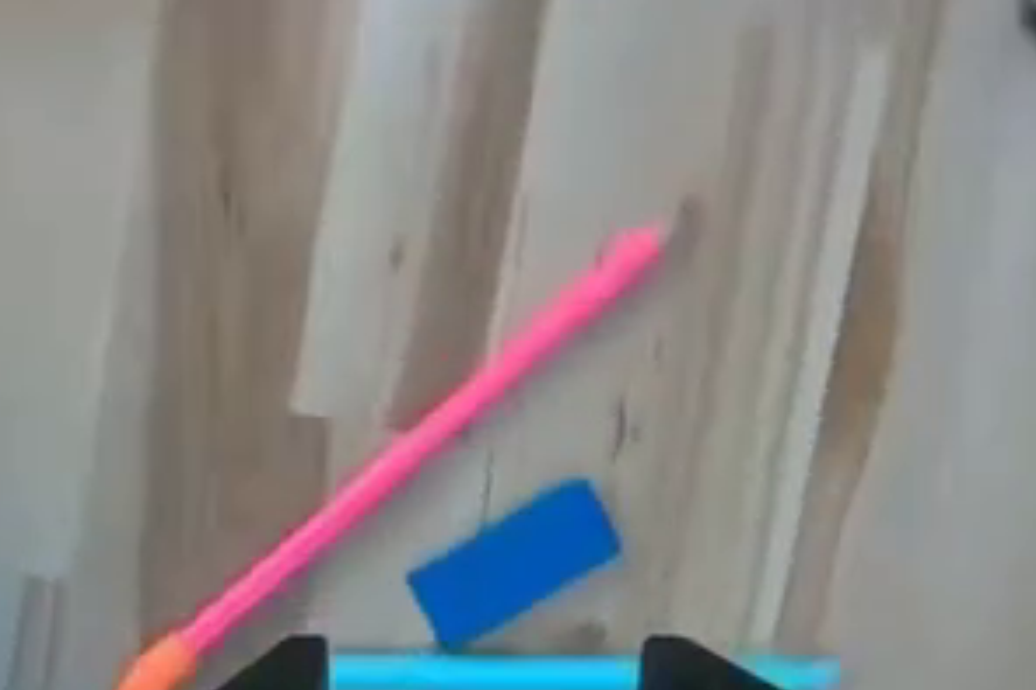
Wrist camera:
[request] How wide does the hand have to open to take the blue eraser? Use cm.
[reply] around 2.5 centimeters
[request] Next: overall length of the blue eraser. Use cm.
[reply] around 5.2 centimeters
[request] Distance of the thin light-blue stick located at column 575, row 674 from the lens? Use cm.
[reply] around 28.5 centimeters
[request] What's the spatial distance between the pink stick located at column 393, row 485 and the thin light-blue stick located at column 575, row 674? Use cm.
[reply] around 6.6 centimeters
